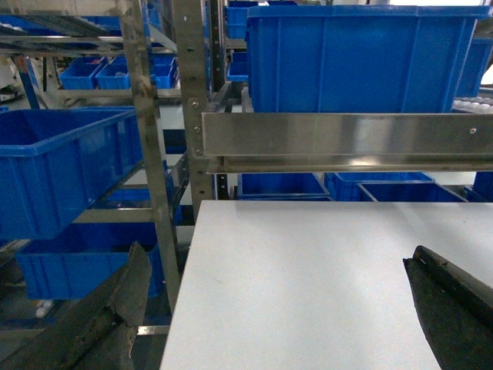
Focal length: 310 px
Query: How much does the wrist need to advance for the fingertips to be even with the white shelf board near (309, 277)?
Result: It's 240 mm.
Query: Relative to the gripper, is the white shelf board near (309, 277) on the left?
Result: No.
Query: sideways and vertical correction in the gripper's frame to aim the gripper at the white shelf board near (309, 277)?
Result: It's 71 mm to the right and 258 mm down.
